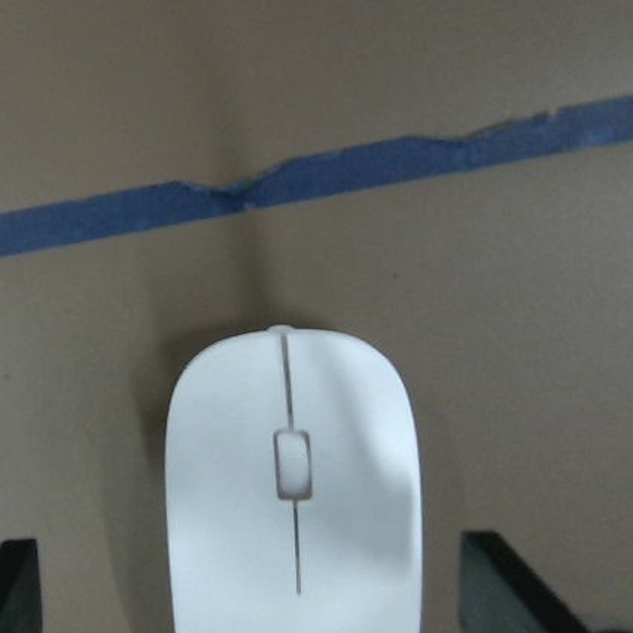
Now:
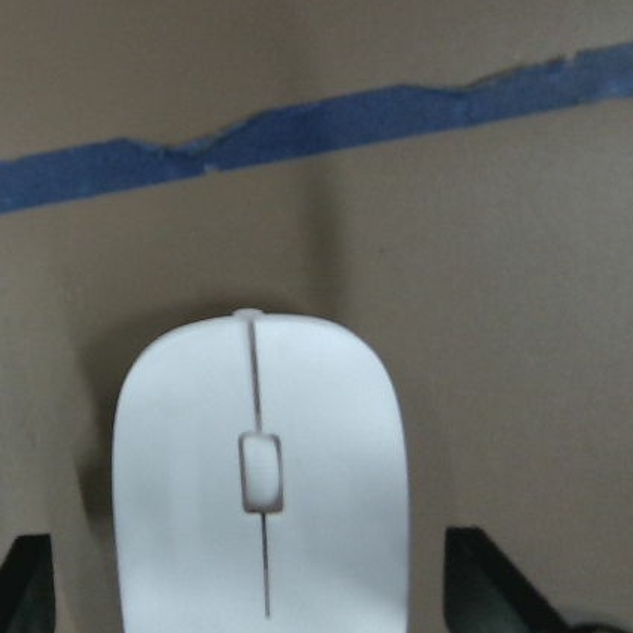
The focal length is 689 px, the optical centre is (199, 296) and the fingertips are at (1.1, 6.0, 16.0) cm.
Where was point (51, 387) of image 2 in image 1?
[110, 393]
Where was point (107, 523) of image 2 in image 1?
[157, 513]
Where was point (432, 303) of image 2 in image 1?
[440, 320]
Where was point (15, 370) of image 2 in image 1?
[79, 378]
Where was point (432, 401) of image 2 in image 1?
[441, 406]
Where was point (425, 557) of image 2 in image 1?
[437, 550]
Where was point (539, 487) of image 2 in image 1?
[539, 486]
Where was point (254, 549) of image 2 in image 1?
[287, 531]
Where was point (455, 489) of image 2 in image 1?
[462, 485]
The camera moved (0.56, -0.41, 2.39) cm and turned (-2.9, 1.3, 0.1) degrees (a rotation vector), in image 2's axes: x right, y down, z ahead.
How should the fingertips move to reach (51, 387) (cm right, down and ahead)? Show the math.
In image 1: (110, 393)
Lens distortion: small
With the camera's turn undone = (110, 393) rotated by (2.9, -1.3, -0.1) degrees = (95, 358)
Disparity in x = 95 − 51 = 44 px
Pixels from centre = 95 − 199 = -104 px
Depth = (focal length × move right − pixels from centre × move ahead) ÷ disparity = (689 × 0.56 − (-104) × 2.39) ÷ 44 = (385.84 − (-248.56)) ÷ 44 = 634.4 ÷ 44 = 14.4 cm
Right of the camera = (x − centre x) × depth ÷ focal length = (51 − 199) × 14.4 ÷ 689 = -3.1 cm
Down from the camera = (y − centre y) × depth ÷ focal length = (387 − 296) × 14.4 ÷ 689 = 1.9 cm
From the fingertips = (right, down, depth) − fingertips = (-3.1, 1.9, 14.4) − (1.1, 6.0, 16.0) = (-4.2, -4.1, -1.6) cm
Is that point where the fingertips would close? no
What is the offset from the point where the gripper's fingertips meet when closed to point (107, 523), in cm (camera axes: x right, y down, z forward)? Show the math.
In image 1: (157, 513)
Lens distortion: small
With the camera's turn undone = (157, 513) rotated by (2.9, -1.3, -0.1) degrees = (142, 476)
Disparity in y = 476 − 523 = -47 px
Pixels from centre = 476 − 296 = 180 px
Depth = (focal length × move down − pixels from centre × move ahead) ÷ disparity = (689 × (-0.41) − 180 × 2.39) ÷ (-47) = (-282.49 − 430.2) ÷ (-47) = -712.69 ÷ (-47) = 15.2 cm
Right of the camera = (x − centre x) × depth ÷ focal length = (107 − 199) × 15.2 ÷ 689 = -2.0 cm
Down from the camera = (y − centre y) × depth ÷ focal length = (523 − 296) × 15.2 ÷ 689 = 5.0 cm
From the fingertips = (right, down, depth) − fingertips = (-2.0, 5.0, 15.2) − (1.1, 6.0, 16.0) = (-3.1, -1.0, -0.8) cm
Is that point where the fingertips would close? maybe
